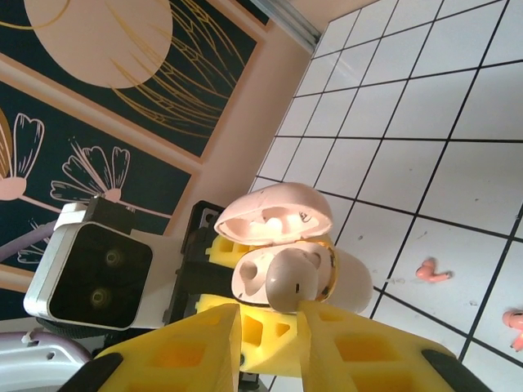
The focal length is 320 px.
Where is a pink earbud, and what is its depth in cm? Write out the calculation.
Position in the image: (426, 273)
Edges: (422, 264), (441, 280)
Size in pixels = √((441 - 422)² + (280 - 264)²) = 25 px
True size ≈ 2.5 cm
Distance = focal length · true size / size in pixels = 320 · 2.5 / 25 = 32.0 cm
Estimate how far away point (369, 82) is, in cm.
54.9
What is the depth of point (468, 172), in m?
0.35
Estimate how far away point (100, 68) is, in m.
0.62
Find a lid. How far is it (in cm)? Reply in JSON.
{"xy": [274, 224], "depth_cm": 12.4}
